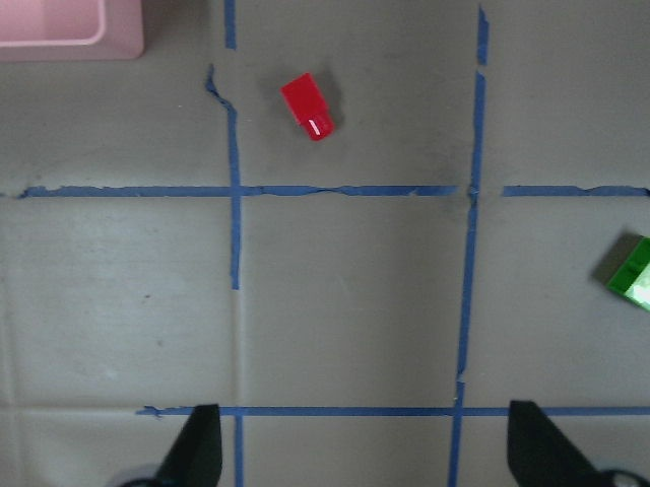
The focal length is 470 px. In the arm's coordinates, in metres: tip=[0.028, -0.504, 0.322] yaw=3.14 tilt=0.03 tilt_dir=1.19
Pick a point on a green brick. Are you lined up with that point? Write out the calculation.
Green brick: pixel (631, 281)
Where the gripper would land: (343, 262)
Offset right in the picture ≈ 0.285 m
Offset up in the picture ≈ -0.021 m
Picture right, in the arm's axes = (cos(yaw), sin(yaw)) = (cos(3.14), sin(3.14)) = (-1.000, 0.002)
Picture up, in the arm's axes = (-sin(yaw), cos(yaw)) = (-0.002, -1.000)
Move = offset right × picture right + offset up × picture up = 0.285 × (-1.000, 0.002) + (-0.021) × (-0.002, -1.000) = (-0.285, 0.022) m
New position = tip + move = (0.028, -0.504) + (-0.285, 0.022) = (-0.257, -0.482) m
Distance to move = √((-0.285)² + 0.022²) = 0.286 m
Lined up (within 0.02 m)? 0.286 ≥ 0.02, so no
